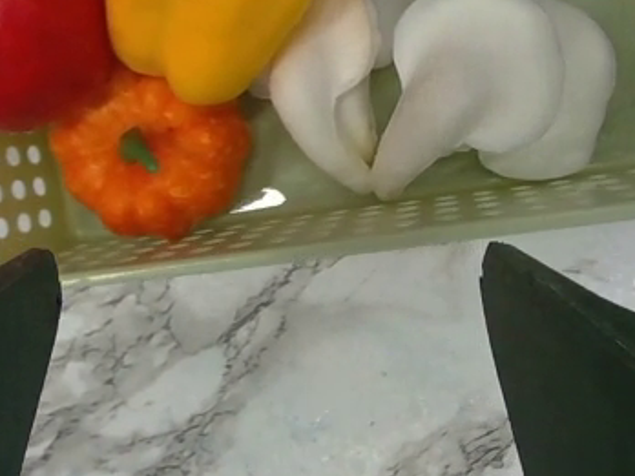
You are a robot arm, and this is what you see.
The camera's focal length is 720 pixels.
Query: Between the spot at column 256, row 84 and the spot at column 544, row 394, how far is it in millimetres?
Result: 194
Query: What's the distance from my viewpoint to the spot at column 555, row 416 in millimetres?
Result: 110
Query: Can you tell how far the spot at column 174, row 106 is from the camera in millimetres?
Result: 270
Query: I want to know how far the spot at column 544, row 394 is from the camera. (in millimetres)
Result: 114
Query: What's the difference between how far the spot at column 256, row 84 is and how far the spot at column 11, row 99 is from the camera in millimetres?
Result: 43
